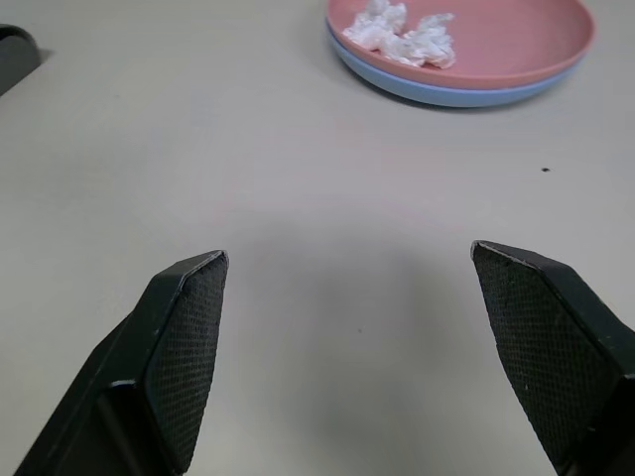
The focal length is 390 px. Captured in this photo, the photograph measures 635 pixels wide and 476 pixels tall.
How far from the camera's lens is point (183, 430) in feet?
0.22

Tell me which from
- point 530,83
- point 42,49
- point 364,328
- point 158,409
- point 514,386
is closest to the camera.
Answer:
point 158,409

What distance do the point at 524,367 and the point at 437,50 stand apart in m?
0.26

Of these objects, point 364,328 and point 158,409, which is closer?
point 158,409

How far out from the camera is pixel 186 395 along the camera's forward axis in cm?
7.0

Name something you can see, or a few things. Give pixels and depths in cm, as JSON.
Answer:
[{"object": "light blue plate", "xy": [445, 94], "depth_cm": 26.0}]

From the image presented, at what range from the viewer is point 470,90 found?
0.26 metres

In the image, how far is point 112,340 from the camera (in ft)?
0.20

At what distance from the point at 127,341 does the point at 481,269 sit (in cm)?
8.1

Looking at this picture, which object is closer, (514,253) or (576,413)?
(576,413)

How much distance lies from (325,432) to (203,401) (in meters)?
0.07

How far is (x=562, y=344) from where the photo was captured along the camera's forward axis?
6.6cm

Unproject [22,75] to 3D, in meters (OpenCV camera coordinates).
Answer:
(-0.236, -0.131, 0.314)

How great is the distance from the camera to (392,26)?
29.6cm

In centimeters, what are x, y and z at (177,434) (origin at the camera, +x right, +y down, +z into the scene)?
(-2.3, 3.3, 6.6)

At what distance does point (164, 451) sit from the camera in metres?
0.06

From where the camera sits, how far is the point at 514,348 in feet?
0.27
